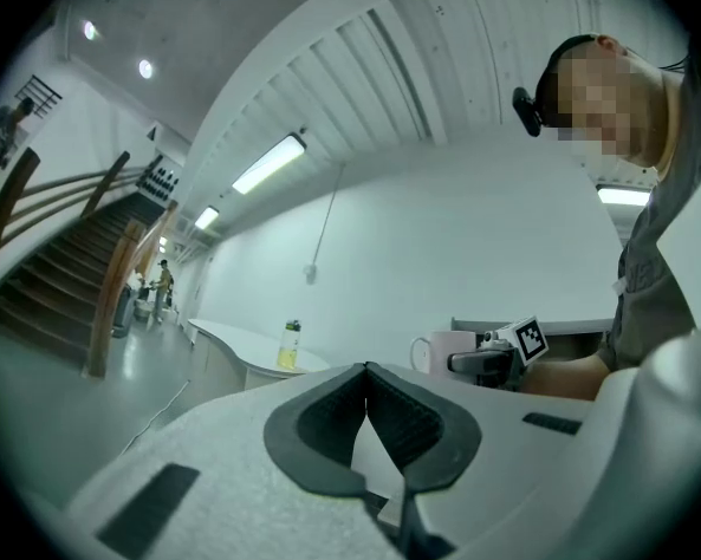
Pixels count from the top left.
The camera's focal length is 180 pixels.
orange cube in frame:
no
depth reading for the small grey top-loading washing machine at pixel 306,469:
no small grey top-loading washing machine visible
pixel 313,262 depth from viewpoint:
139.6 cm
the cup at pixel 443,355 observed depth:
24.9 cm
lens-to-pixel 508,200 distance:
74.3 cm
